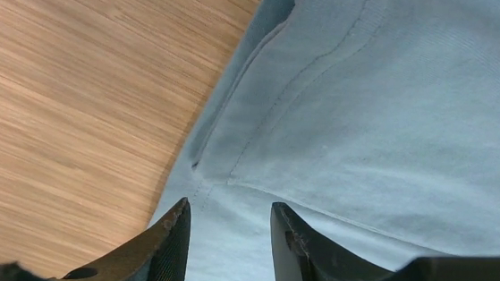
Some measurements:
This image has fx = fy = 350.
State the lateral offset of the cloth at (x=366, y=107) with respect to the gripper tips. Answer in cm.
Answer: 5.5 cm right
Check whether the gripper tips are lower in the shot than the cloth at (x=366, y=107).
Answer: yes
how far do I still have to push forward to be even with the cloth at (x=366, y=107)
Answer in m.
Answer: 0.027 m
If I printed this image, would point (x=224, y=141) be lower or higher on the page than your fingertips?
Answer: higher
